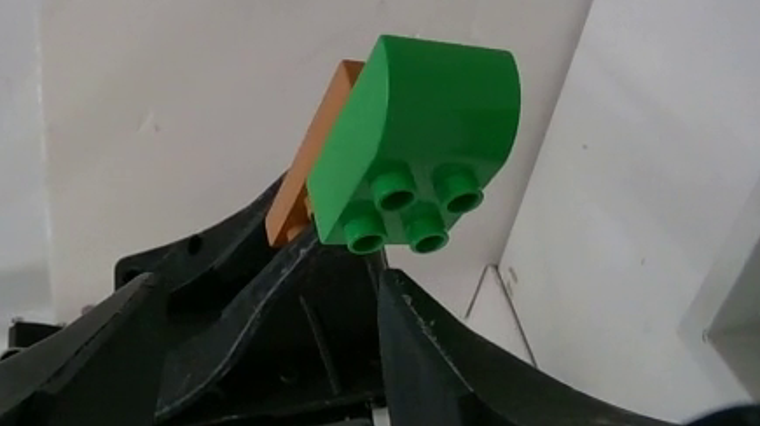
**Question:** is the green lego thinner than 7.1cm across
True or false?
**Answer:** True.

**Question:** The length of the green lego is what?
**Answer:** 5.2cm.

